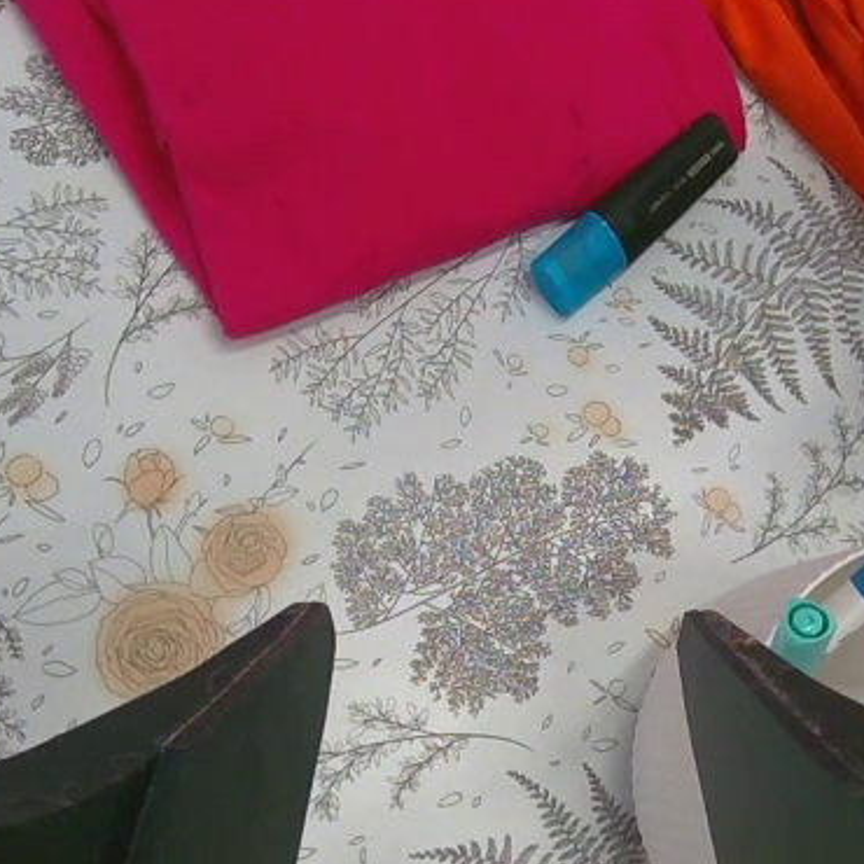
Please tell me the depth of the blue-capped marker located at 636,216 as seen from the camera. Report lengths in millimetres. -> Approx. 354 millimetres
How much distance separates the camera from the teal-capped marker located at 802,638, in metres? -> Approx. 0.209 metres
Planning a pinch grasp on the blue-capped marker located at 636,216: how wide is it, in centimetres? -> Approx. 2.5 centimetres
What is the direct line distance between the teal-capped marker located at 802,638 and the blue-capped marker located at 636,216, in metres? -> Approx. 0.206 metres
